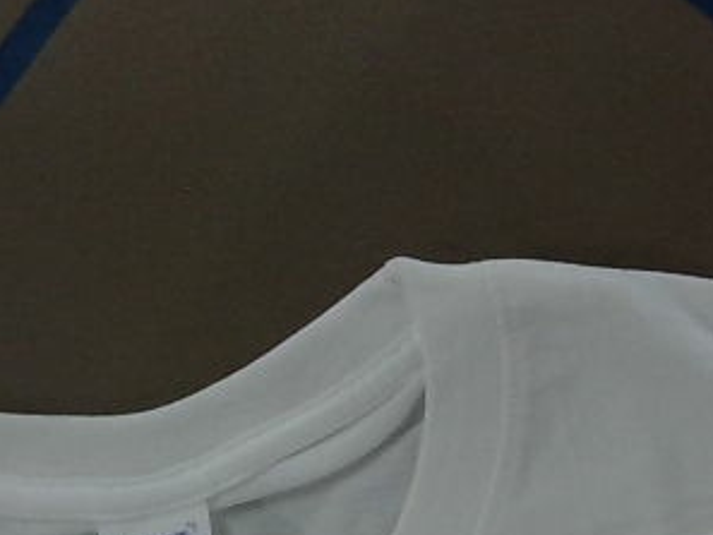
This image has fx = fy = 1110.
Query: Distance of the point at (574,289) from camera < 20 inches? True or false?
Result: True.
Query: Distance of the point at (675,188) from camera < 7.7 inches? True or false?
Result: False.
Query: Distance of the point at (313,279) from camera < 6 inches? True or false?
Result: False.
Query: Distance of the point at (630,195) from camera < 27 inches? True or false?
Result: True.
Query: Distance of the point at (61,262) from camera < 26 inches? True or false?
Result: True.
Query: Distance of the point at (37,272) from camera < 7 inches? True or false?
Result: False.
